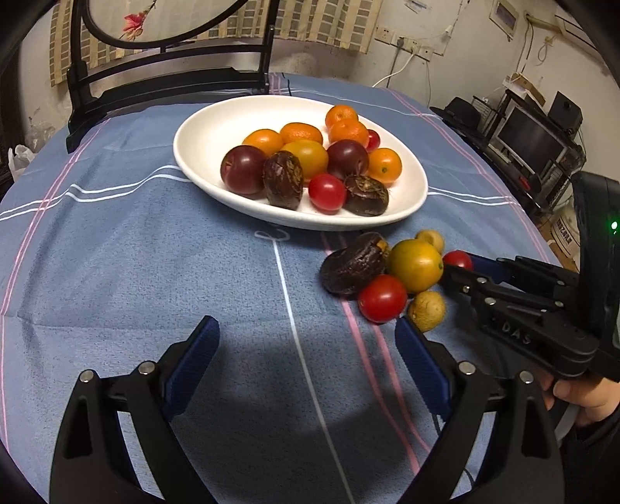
Q1. Checking: how far is the spot at pixel (293, 150) from my camera right now, in centimeters?
A1. 17.9 centimeters

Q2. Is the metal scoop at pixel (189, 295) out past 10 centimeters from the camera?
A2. no metal scoop in this image

Q3. Guess how far the plate at pixel (202, 155) is from the lens. (in centimeters)
A3. 19.5 centimeters

